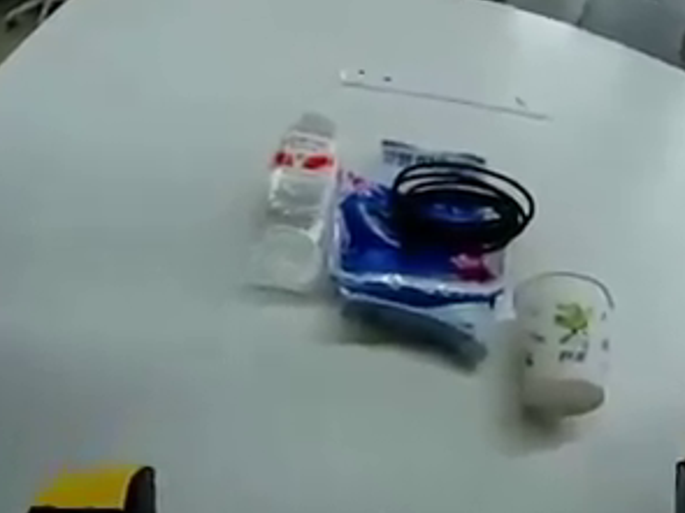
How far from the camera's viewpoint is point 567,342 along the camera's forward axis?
27.4 centimetres

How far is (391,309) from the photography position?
30.7cm

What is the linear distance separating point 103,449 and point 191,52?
482mm

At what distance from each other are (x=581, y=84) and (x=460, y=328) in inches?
26.71

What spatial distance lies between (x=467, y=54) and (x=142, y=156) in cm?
54.7

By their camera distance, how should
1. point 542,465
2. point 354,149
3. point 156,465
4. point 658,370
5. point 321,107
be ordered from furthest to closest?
point 321,107 → point 354,149 → point 658,370 → point 542,465 → point 156,465

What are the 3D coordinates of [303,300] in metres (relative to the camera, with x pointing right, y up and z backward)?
(-0.027, -0.029, -0.330)

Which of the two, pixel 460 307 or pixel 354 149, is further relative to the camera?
pixel 354 149

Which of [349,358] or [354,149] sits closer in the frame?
[349,358]

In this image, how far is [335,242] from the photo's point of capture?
32.7cm

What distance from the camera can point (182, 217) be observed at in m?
0.362

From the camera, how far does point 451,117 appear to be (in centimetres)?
55.2

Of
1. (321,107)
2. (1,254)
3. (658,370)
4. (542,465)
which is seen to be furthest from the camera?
(321,107)

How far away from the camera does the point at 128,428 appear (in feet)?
0.802

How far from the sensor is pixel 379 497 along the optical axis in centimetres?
24.4

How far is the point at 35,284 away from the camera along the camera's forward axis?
0.293 metres

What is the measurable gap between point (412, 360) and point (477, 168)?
0.185 meters

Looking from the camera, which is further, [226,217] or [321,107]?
[321,107]

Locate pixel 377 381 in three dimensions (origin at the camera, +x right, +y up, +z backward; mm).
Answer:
(20, -77, -296)

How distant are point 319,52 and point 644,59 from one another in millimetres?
1056

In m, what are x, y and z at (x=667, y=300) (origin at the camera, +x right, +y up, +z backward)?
(0.314, -0.044, -0.401)

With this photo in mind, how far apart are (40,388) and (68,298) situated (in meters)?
0.068

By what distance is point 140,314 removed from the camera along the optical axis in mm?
297
